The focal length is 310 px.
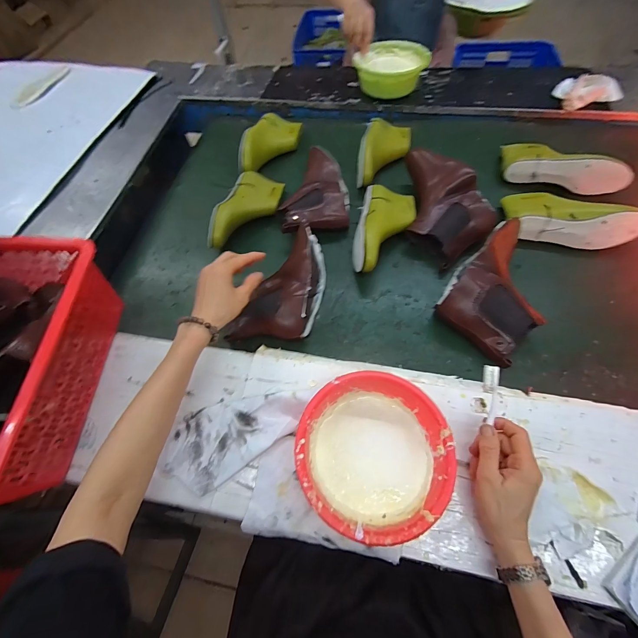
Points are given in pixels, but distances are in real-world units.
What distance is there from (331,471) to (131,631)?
1013 millimetres

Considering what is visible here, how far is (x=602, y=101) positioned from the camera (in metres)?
0.77

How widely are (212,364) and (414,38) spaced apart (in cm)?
117.8

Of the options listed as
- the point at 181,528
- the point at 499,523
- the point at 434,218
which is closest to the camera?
the point at 499,523

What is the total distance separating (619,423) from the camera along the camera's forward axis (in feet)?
1.45

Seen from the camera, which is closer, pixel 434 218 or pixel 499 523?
pixel 499 523

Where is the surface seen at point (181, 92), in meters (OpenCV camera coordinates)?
(-0.413, -0.681, 0.930)

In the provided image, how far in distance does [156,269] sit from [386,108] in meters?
0.75

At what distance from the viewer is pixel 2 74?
3.451ft

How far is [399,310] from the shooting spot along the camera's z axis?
1.900ft

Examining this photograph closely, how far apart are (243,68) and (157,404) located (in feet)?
3.75

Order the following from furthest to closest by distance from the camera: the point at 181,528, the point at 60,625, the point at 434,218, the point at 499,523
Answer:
the point at 181,528 > the point at 434,218 > the point at 499,523 > the point at 60,625

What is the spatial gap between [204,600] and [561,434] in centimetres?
116.5

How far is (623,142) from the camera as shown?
29.57 inches

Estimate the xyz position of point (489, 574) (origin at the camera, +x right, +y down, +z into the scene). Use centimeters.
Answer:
(20.7, 31.0, 37.6)

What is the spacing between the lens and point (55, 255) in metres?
0.49

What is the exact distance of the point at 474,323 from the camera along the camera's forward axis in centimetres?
50.8

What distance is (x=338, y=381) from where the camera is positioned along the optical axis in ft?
1.39

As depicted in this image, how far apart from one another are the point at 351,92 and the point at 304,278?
2.238 feet

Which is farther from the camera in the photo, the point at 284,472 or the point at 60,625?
the point at 284,472

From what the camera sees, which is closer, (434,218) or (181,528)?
(434,218)

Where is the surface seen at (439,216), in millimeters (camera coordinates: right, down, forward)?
(239, -202, 612)

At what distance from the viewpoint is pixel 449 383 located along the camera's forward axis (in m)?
0.48
